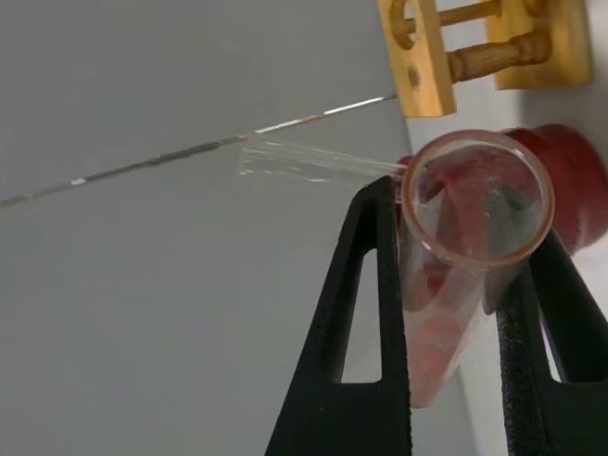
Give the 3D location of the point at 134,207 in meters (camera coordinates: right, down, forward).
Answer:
(-0.114, -0.015, 0.434)

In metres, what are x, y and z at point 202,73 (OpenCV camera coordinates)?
(-0.069, -0.108, 0.432)

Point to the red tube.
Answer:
(454, 279)

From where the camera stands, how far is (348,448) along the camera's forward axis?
7.4 cm

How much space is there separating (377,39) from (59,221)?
267 mm

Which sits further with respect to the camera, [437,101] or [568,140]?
[568,140]

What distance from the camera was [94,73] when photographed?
0.410m

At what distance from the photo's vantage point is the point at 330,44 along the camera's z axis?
458 mm

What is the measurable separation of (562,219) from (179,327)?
295 mm

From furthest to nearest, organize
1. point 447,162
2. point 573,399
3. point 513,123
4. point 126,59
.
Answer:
point 126,59
point 513,123
point 447,162
point 573,399

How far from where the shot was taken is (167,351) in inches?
18.18

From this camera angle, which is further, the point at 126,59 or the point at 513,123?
the point at 126,59

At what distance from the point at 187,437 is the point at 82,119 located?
0.814ft

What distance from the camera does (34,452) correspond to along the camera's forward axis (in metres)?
0.446

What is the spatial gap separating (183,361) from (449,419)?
26.5 cm

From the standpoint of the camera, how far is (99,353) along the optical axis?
1.464ft

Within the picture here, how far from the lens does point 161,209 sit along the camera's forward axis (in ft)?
1.446

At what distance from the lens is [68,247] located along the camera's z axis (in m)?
0.427
